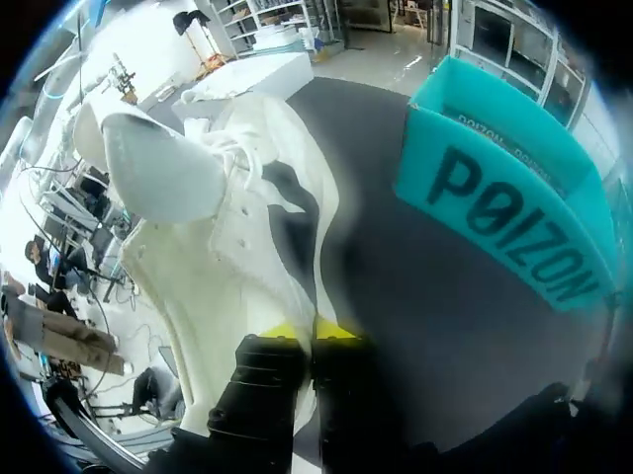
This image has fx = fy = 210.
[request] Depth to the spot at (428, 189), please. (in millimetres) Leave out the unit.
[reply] 227
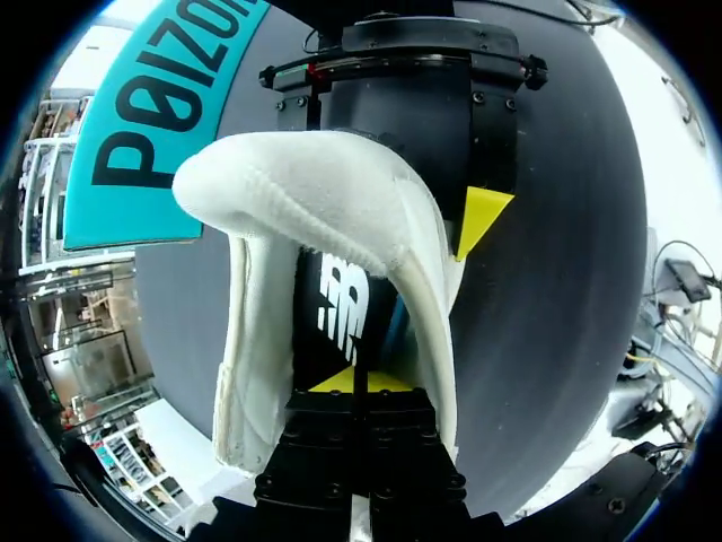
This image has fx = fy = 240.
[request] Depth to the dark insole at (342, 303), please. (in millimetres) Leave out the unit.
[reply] 112
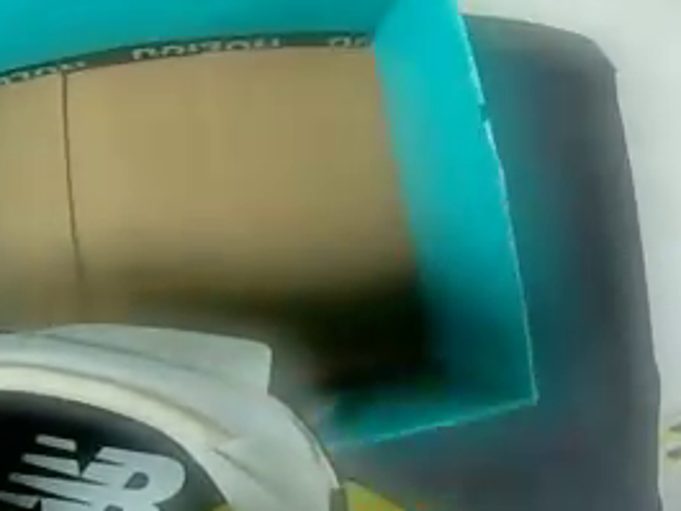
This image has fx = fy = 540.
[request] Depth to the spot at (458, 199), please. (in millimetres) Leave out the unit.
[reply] 331
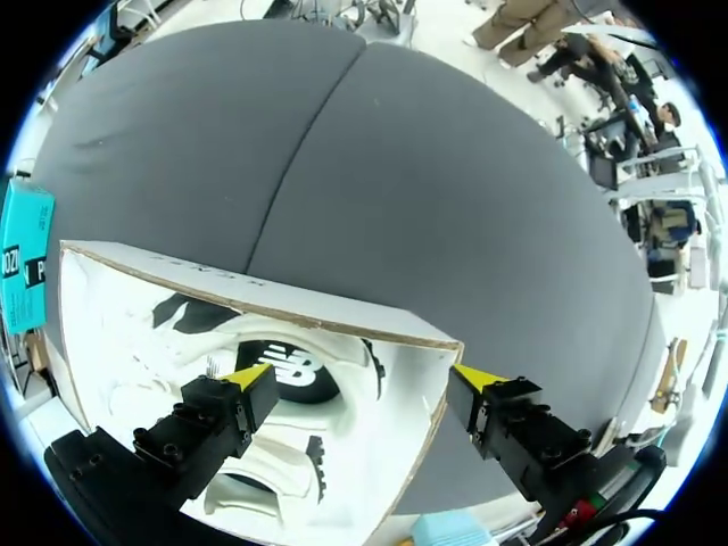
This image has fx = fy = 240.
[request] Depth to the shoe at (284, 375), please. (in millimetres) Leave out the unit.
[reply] 172
